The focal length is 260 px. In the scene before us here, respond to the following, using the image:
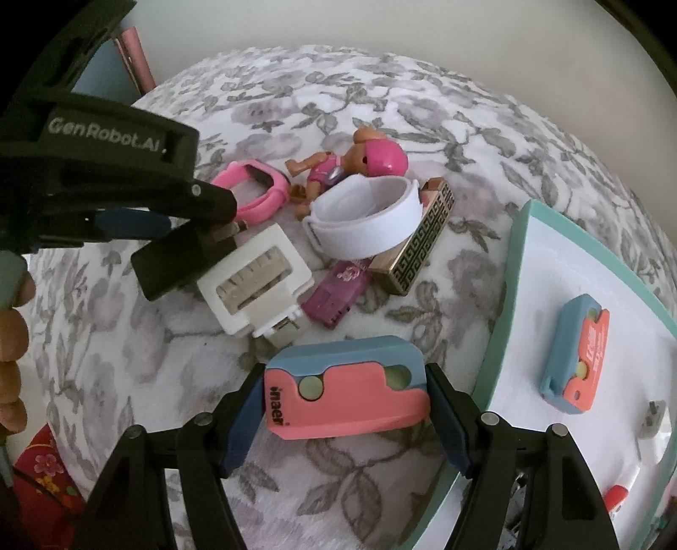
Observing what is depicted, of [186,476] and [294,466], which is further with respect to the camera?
[294,466]

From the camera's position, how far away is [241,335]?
0.397 ft

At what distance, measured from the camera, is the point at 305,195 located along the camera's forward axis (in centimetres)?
16.3

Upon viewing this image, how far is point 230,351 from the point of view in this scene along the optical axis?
133mm

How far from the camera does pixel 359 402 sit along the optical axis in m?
0.098

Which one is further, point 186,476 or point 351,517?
point 351,517

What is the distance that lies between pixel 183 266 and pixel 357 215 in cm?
9.7

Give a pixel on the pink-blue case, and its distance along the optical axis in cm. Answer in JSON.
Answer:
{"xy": [345, 391], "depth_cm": 10.0}

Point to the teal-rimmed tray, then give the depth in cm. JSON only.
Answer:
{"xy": [514, 271], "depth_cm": 11.7}

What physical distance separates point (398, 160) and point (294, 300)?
0.103 meters

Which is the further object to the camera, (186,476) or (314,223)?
(314,223)

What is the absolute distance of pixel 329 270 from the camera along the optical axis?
14.7cm

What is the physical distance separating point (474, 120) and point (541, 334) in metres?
0.227

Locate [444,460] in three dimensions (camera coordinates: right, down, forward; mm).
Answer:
(51, 83, 107)

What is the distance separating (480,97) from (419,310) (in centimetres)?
31.9

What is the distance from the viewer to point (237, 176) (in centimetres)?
17.4

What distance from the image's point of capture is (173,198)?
0.076m

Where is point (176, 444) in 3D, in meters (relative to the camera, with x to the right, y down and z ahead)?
(-0.056, 0.049, 0.063)

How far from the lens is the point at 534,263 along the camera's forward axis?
0.458 feet
